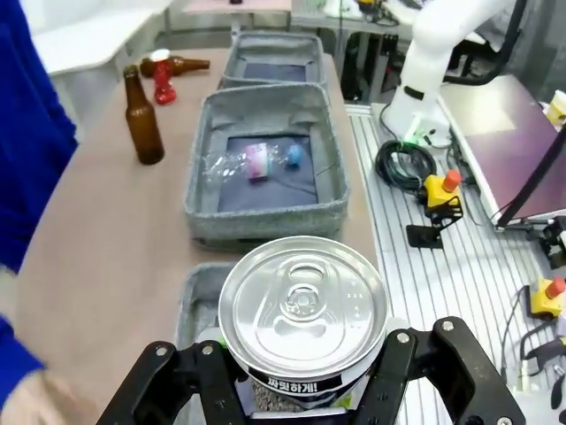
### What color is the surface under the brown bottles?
Tan or light brown

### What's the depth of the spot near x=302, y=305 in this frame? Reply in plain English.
About 10.5 cm from the camera.

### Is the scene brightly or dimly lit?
The scene is brightly lit.

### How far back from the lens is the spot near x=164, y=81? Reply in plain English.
The spot near x=164, y=81 sits about 64.7 cm away.

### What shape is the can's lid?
Round

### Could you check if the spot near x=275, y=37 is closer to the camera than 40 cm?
No.

